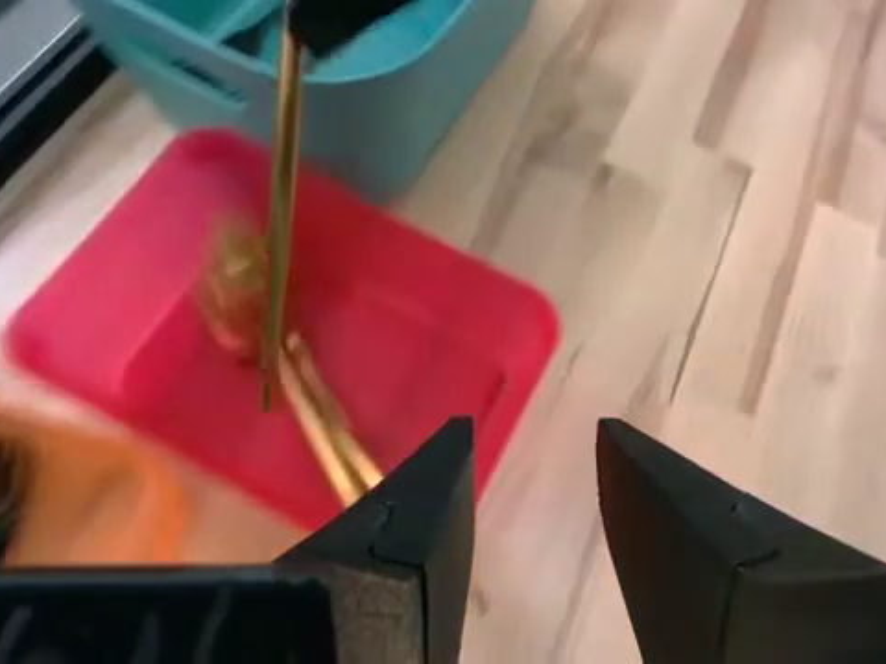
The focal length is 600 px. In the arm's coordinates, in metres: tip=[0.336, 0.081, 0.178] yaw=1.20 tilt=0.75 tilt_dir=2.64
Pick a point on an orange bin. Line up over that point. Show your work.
Orange bin: at (106, 508)
Spot straight below the gripper: (459, 529)
Error right in the picture ≈ -0.156 m
Error up in the picture ≈ 0.007 m
Picture right, in the arm's axes = (cos(yaw), sin(yaw)) = (cos(1.20), sin(1.20)) = (0.362, 0.932)
Picture up, in the arm's axes = (-sin(yaw), cos(yaw)) = (-0.932, 0.362)
Move = error right × picture right + error up × picture up = -0.156 × (0.362, 0.932) + 0.007 × (-0.932, 0.362) = (-0.063, -0.143) m
New position = tip + move = (0.336, 0.081) + (-0.063, -0.143) = (0.273, -0.062) m
Distance to move = √((-0.063)² + (-0.143)²) = 0.156 m
Already lined up (within 0.02 m)? 0.156 ≥ 0.02, so no
